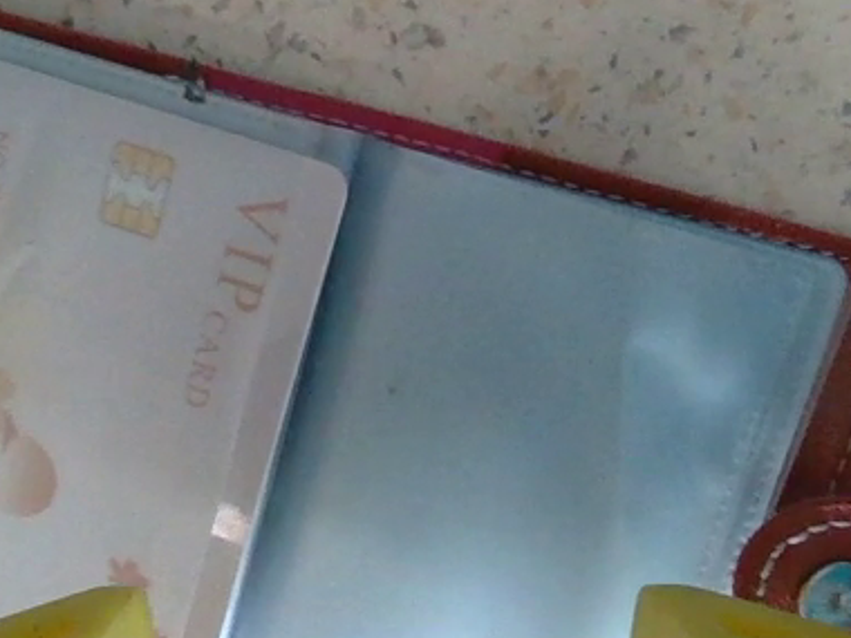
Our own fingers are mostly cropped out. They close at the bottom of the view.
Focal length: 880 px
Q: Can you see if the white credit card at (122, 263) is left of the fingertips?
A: yes
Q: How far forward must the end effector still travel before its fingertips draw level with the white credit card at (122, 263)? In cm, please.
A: 4.0 cm
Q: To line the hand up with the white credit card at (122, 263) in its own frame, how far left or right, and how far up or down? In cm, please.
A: left: 3.6 cm, up: 2.5 cm
